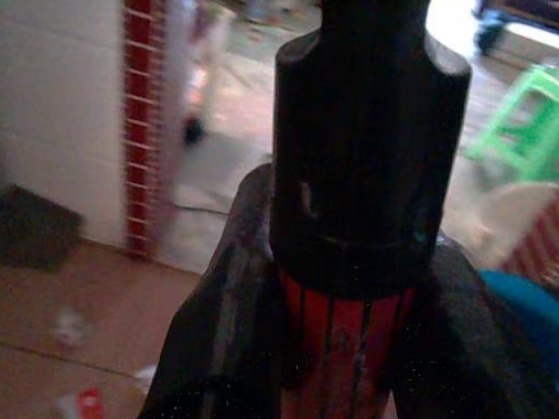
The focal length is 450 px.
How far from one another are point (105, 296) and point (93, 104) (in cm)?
38.6

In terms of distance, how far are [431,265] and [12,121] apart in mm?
996

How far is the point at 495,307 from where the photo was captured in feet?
0.20

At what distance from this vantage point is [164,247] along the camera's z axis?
3.498 feet

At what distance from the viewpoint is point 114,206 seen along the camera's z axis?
0.96 m

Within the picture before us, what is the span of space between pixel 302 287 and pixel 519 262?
1153mm

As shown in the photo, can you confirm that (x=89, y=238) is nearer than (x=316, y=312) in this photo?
No

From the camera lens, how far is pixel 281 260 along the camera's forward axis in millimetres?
65

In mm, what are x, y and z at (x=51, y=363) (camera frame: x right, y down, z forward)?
(-409, 276, 834)

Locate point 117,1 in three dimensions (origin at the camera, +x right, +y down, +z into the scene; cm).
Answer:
(-25.2, -32.4, 70.3)

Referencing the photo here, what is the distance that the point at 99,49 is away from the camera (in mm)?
759

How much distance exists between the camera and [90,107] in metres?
0.83

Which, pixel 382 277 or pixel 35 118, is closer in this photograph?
pixel 382 277

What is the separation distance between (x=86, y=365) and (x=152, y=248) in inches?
10.80

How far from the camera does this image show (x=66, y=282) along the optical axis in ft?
3.10

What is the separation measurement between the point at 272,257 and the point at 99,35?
79.5 centimetres

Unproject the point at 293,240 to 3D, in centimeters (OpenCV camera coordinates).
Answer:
(0.2, 0.4, 6.1)

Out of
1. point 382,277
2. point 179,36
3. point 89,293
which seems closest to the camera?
point 382,277

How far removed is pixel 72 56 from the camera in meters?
0.78

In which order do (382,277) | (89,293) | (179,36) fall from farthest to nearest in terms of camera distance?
(89,293)
(179,36)
(382,277)

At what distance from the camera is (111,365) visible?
0.85 meters

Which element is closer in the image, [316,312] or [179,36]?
[316,312]
